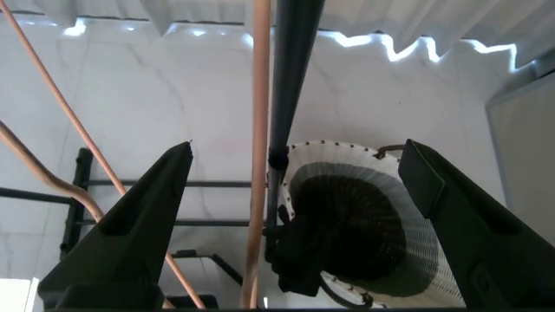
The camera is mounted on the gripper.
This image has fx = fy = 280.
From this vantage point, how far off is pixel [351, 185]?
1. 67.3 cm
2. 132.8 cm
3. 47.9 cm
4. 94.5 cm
4
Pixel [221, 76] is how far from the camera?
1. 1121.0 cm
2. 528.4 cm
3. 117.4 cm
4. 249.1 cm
3
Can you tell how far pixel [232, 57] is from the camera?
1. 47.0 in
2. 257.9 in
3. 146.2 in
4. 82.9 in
1
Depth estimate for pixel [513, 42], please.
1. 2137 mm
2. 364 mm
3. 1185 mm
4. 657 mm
3
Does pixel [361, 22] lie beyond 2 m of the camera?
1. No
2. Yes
1
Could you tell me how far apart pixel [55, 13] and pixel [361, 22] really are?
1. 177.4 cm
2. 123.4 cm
2
